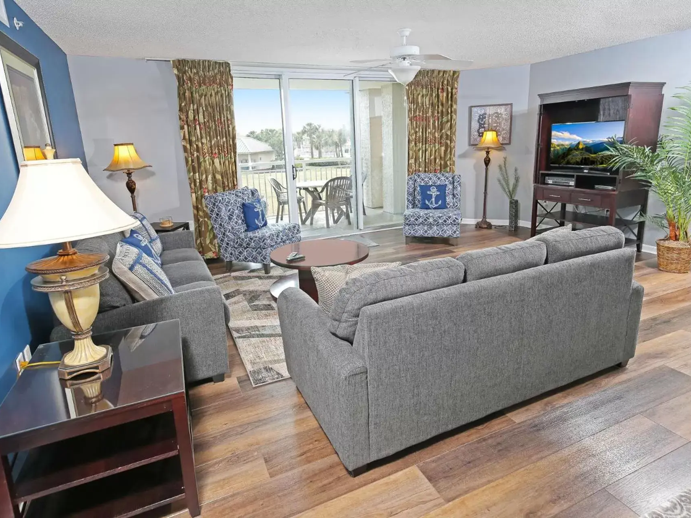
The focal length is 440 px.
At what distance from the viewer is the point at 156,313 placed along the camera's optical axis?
7.73 ft

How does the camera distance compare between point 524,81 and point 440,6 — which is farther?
point 524,81

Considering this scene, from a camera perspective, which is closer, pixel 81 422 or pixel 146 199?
pixel 81 422

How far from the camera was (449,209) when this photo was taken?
19.7 ft

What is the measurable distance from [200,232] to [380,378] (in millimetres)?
4248

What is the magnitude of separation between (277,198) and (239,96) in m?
1.43

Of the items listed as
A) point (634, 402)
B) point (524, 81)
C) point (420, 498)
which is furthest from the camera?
point (524, 81)

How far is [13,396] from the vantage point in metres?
1.53

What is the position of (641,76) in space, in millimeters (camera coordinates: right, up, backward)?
(3323, 2050, -4897)

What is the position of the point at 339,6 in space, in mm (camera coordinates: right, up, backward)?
(-47, 1841, -3176)

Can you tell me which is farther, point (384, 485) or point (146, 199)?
point (146, 199)

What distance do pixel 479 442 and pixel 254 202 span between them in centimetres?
368

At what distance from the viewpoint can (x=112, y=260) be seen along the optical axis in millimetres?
2671

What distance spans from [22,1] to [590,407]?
4192 mm

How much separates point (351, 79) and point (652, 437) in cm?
549

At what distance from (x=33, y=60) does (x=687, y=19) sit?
5.44 m

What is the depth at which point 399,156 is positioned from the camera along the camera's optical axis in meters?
6.85

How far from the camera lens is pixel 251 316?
363 centimetres

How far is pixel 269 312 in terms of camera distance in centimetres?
370

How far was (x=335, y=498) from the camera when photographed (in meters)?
1.76

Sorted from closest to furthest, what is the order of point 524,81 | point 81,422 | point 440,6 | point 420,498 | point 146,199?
point 81,422 < point 420,498 < point 440,6 < point 146,199 < point 524,81

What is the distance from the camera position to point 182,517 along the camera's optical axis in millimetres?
1697

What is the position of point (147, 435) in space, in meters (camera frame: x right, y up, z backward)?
(-0.76, -0.68, -1.68)
